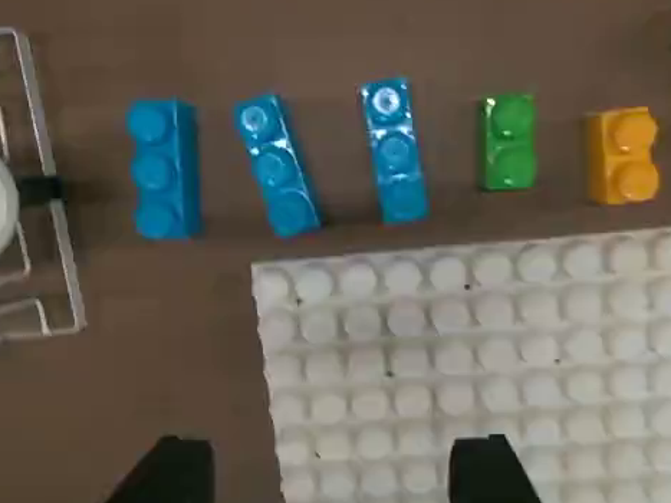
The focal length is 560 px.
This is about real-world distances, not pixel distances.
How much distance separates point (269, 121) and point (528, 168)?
0.172m

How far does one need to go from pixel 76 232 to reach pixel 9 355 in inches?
4.83

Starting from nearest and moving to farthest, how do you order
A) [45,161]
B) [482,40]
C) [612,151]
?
[612,151] → [482,40] → [45,161]

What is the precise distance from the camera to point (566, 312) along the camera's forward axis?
1.268 feet

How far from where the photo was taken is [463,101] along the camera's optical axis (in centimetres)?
40.4

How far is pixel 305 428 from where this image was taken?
0.426 meters

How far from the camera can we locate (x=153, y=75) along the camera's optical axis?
1.388 feet

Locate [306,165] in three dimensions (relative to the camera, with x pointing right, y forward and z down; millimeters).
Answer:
(-21, 422, -64)

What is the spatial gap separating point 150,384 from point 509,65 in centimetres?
37.5

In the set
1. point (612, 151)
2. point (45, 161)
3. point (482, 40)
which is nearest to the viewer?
point (612, 151)

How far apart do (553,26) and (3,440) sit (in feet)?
1.808

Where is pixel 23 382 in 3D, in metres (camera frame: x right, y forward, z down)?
(-0.259, 0.472, 0.110)

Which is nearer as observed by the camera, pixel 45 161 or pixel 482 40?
pixel 482 40

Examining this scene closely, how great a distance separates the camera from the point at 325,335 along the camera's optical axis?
405mm

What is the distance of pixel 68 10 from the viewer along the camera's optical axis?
42.1 centimetres

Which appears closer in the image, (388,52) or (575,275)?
(575,275)

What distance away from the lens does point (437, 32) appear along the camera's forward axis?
0.399 meters

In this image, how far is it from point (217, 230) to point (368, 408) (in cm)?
17.8

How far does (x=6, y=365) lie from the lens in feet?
1.545

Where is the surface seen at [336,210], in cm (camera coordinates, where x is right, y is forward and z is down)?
(0.2, 42.6, -3.1)

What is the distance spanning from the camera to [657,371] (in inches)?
15.20

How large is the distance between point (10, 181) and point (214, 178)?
0.137 m

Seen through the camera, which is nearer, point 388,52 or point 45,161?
point 388,52
